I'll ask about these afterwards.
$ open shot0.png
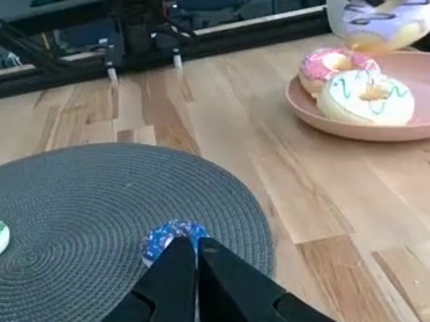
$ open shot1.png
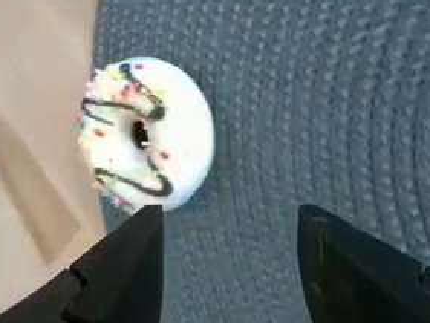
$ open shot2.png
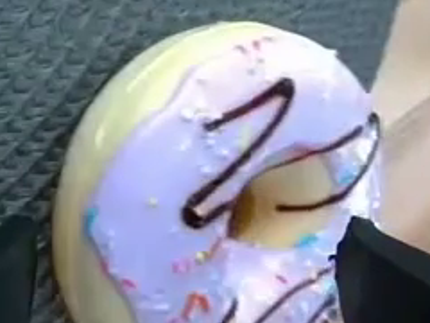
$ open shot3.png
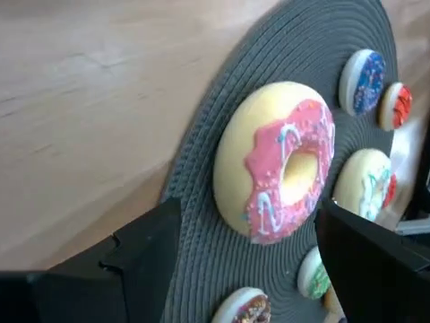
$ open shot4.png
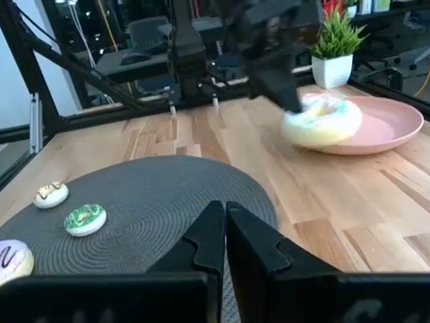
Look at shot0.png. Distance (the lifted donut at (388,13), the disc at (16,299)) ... 39.3 cm
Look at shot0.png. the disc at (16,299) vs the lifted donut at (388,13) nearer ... the disc
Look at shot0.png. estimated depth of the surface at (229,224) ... 34.6 cm
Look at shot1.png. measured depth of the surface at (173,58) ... 16.3 cm
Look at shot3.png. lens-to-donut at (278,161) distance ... 13.0 cm
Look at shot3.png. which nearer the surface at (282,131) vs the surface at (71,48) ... the surface at (71,48)
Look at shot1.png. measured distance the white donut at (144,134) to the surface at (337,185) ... 7.0 cm
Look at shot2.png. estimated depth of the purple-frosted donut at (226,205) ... 11.6 cm
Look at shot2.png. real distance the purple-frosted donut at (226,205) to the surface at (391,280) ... 3.7 cm
